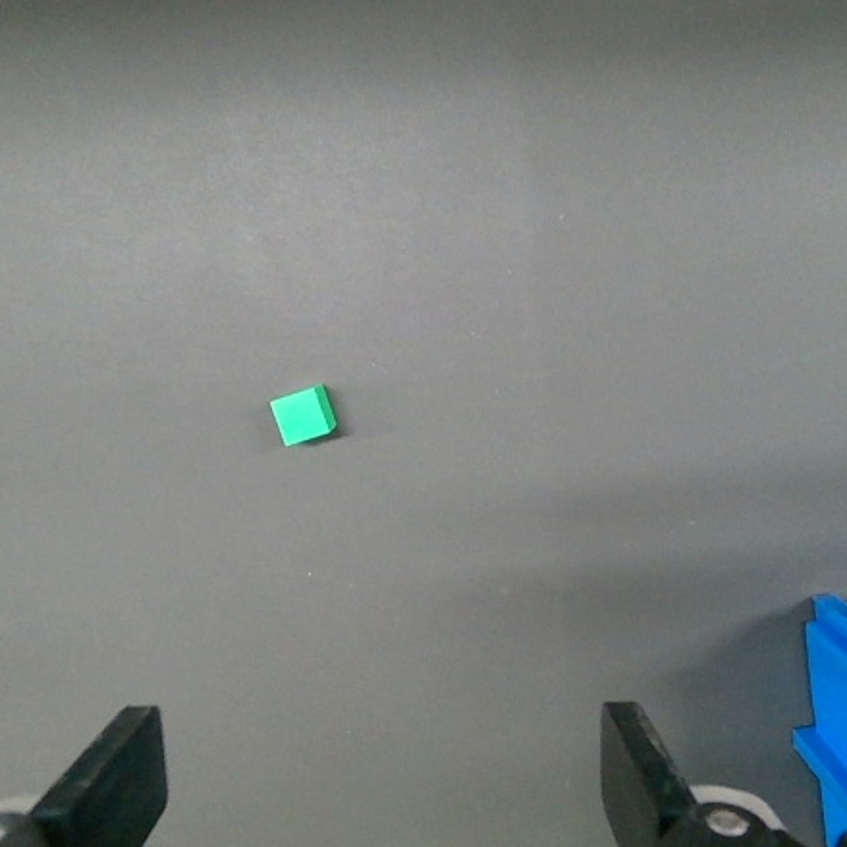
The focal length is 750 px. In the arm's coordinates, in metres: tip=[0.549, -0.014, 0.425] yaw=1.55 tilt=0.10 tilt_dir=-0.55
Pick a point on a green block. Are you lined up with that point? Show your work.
Green block: at (303, 415)
Spot straight below the gripper: (446, 456)
Offset right in the image ~ -0.107 m
Offset up in the image ~ 0.036 m
Image right, in the arm's axes = (cos(yaw), sin(yaw)) = (cos(1.55), sin(1.55)) = (0.021, 1.000)
Image up, in the arm's axes = (-sin(yaw), cos(yaw)) = (-1.000, 0.021)
Move = offset right * image right + offset up * image up = -0.107 * (0.021, 1.000) + 0.036 * (-1.000, 0.021) = (-0.038, -0.106) m
Goal = tip + move = (0.549, -0.014) + (-0.038, -0.106) = (0.511, -0.120) m
Length of the move = sqrt((-0.038)**2 + (-0.106)**2) = 0.113 m
Lined up (within 0.02 m)? 0.113 >= 0.02, so no
